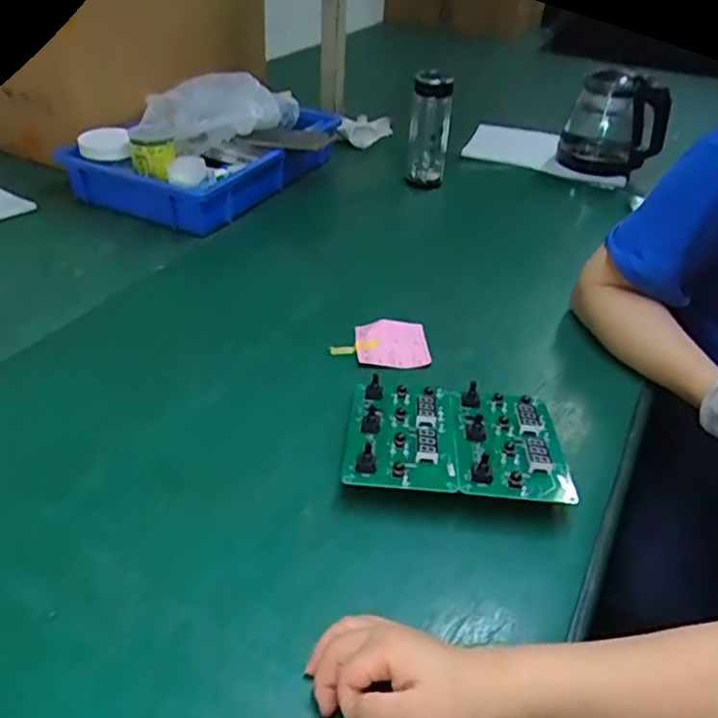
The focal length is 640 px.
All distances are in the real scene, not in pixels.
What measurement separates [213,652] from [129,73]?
1471 mm

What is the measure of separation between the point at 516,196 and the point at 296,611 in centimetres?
80.9

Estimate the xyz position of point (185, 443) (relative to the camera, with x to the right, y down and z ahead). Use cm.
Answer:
(-16.8, 8.1, 61.9)

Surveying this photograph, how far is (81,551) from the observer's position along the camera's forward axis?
51.7 cm

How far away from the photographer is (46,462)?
597mm

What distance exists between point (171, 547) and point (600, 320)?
0.546 meters

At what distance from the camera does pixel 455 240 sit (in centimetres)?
98.8

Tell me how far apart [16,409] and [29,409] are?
12mm

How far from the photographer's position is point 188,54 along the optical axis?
1.477 meters

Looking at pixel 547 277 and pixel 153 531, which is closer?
pixel 153 531

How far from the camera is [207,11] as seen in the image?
1.401 m

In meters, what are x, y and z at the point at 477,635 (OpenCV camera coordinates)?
(0.089, 0.207, 0.479)

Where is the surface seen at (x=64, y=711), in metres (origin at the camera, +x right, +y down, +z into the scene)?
(-0.194, 0.233, 0.423)

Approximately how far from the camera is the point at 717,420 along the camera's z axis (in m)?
0.653

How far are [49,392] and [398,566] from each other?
1.354ft

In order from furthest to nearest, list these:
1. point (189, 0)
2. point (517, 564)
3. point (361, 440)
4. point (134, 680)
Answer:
point (189, 0) > point (361, 440) > point (517, 564) > point (134, 680)

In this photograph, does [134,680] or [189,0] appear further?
[189,0]

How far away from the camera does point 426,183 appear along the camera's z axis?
3.898 feet

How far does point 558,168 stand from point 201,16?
844 mm

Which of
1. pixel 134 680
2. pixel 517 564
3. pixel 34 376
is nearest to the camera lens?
pixel 134 680

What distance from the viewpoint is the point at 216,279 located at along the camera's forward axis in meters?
0.872

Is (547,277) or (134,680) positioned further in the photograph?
(547,277)

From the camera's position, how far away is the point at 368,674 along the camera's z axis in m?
0.404
